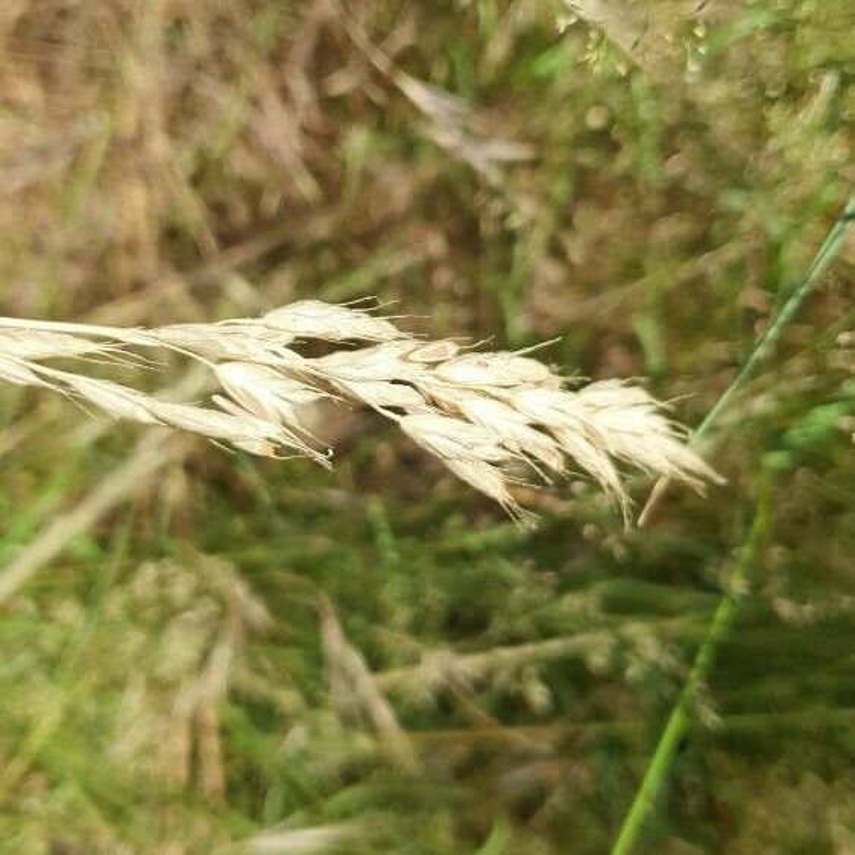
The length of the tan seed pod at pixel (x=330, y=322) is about 1.6 cm.
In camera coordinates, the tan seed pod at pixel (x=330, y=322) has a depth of 17.1 cm.
